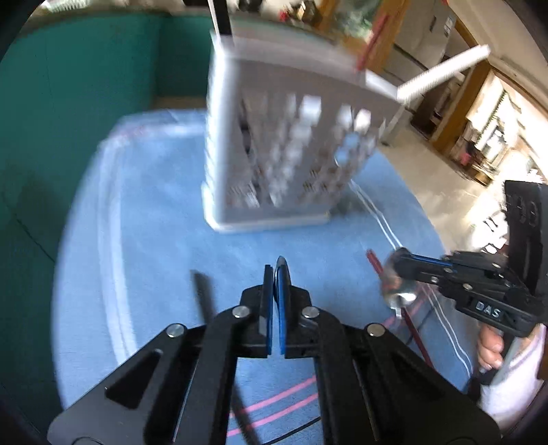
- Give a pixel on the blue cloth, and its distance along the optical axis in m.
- <137, 205>, 0.180 m
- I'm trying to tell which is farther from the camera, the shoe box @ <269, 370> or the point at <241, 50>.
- I can't answer that: there isn't a shoe box in the photo.
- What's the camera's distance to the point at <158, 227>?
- The depth is 0.174 m.
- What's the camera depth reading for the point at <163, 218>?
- 0.182 m or so.
